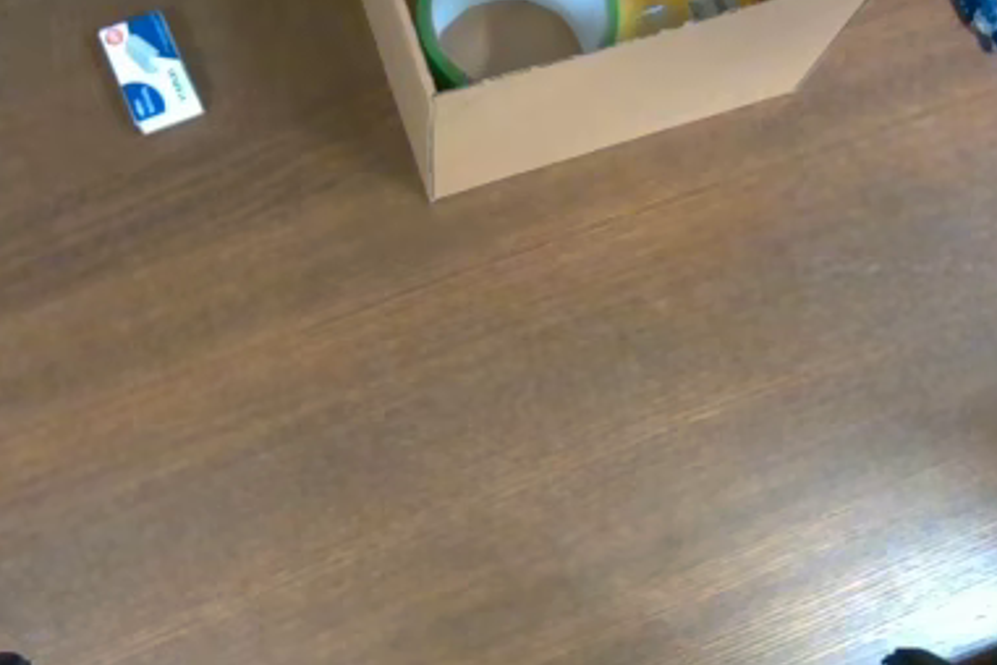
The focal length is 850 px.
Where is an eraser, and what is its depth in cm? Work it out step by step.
Location: (163, 103)
Edges: (128, 18), (170, 123)
Span in pixels = √((170 − 128)² + (123 − 18)²) = 113 px
True span ≈ 5.5 cm
Distance = focal length × true span ÷ span in pixels = 850 × 5.5 ÷ 113 = 41.4 cm
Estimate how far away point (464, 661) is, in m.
0.377
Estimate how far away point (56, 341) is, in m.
0.393
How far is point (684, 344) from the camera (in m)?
0.402
